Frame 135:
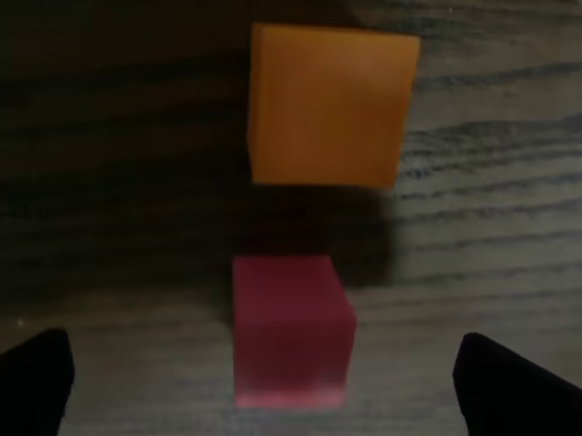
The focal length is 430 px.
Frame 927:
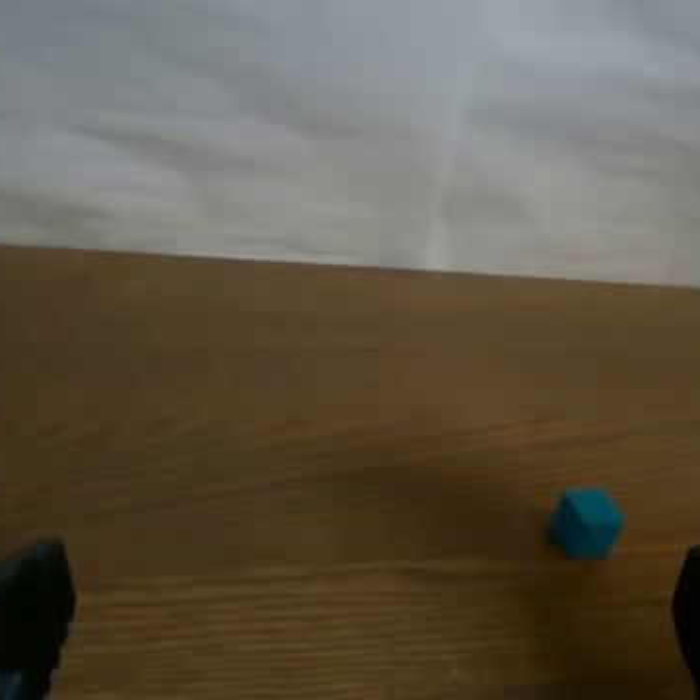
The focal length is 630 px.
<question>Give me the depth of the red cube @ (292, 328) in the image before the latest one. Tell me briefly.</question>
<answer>8.7 cm or so.</answer>
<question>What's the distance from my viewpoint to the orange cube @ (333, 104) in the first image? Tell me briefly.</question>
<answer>7.0 cm or so.</answer>
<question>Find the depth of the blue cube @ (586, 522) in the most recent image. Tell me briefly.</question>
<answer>Estimated at 34.2 cm.</answer>
